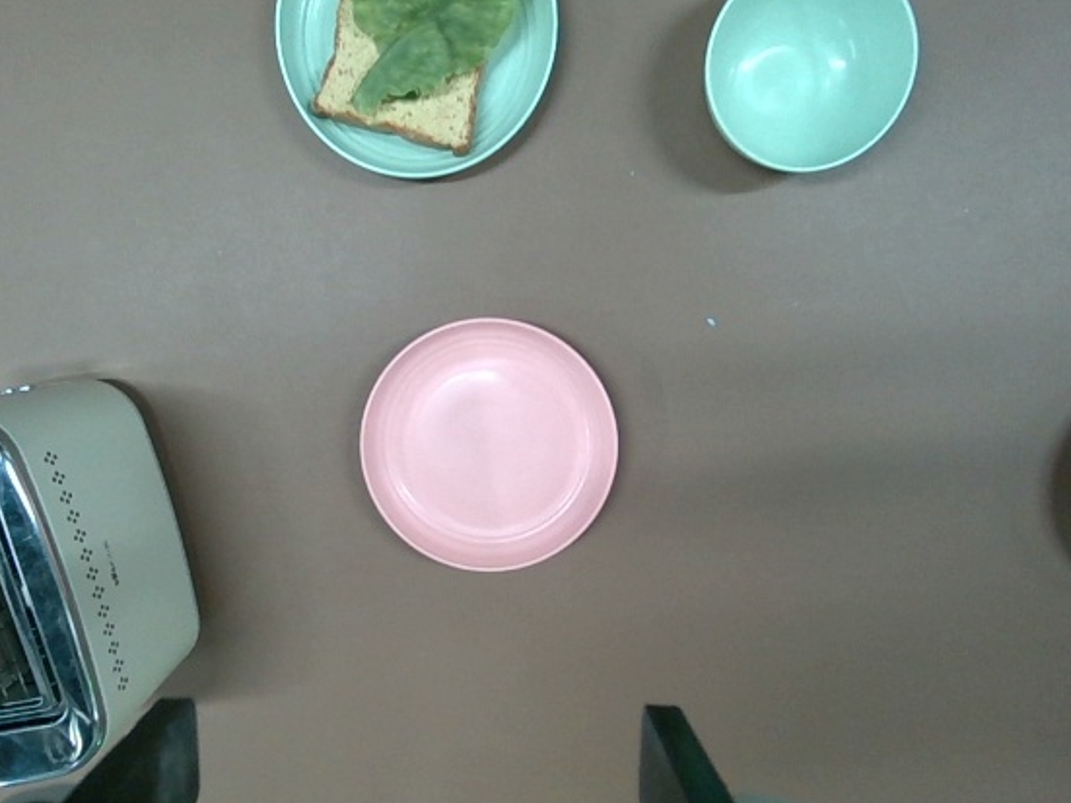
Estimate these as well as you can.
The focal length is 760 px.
the pale pink plate at x=488, y=442 width (real) ... 20.2 cm.
